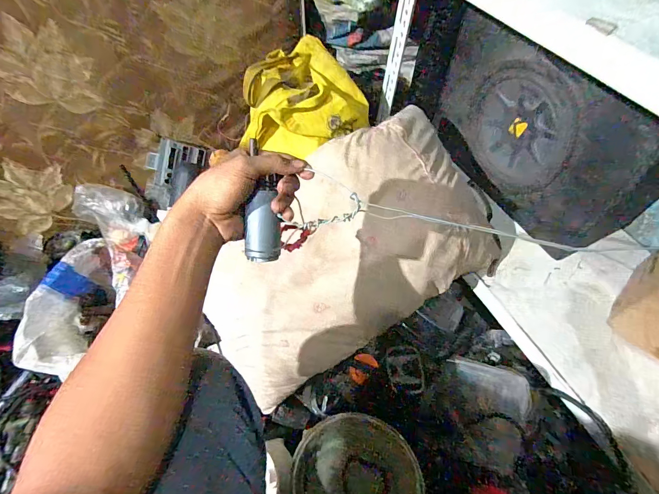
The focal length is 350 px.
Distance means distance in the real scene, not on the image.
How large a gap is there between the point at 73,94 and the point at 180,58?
21.4 centimetres

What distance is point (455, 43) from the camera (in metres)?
0.734

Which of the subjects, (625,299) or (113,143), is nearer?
(625,299)

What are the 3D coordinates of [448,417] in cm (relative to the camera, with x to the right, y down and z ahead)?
(21.9, 31.4, 64.5)

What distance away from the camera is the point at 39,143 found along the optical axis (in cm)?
72.6

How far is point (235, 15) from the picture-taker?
715 mm

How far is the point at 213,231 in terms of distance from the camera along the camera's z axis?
333 millimetres

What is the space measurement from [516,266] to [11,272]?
1.000 metres

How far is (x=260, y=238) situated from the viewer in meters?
0.354

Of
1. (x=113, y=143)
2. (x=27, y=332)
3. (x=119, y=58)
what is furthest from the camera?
(x=113, y=143)

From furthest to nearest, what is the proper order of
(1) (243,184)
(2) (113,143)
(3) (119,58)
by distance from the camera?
(2) (113,143) > (3) (119,58) > (1) (243,184)

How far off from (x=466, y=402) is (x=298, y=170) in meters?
0.548

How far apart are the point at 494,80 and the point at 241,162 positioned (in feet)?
2.083

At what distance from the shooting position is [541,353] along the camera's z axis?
0.633 meters

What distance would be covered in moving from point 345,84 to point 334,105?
88mm

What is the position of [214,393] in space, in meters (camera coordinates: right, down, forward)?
(-0.119, 0.151, 0.361)

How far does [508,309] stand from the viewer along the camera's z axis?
0.682 m

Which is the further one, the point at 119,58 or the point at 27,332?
the point at 119,58

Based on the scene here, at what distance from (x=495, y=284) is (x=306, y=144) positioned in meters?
0.474

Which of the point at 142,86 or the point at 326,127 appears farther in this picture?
the point at 142,86

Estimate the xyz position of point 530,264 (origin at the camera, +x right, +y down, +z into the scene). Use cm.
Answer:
(42.6, 3.8, 74.4)

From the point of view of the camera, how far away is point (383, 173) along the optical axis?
1.980 ft

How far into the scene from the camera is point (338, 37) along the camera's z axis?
85.2 centimetres
